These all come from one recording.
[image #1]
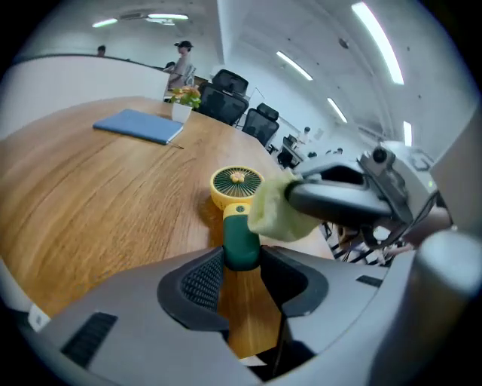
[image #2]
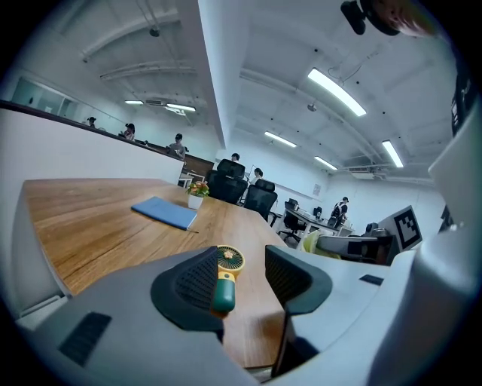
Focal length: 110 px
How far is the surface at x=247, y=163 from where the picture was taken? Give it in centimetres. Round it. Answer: ~510 centimetres.
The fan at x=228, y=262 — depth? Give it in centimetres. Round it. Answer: ~21 centimetres.
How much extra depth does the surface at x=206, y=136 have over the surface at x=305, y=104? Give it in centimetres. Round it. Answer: ~243 centimetres.
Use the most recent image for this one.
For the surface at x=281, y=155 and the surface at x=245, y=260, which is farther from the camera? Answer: The surface at x=281, y=155.
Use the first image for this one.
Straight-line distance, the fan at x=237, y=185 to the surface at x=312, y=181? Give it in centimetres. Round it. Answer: ~9 centimetres.
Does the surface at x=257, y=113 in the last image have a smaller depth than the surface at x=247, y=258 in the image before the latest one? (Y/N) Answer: N.
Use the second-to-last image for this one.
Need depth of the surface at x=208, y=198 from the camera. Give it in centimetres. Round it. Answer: ~17 centimetres.
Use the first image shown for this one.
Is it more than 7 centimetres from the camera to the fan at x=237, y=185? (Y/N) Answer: Y.
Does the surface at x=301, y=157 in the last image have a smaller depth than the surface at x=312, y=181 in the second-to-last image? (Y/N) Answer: N.
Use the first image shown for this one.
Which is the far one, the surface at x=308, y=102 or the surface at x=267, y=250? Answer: The surface at x=308, y=102.
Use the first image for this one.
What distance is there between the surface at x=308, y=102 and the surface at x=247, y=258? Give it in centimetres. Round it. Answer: ~618 centimetres.
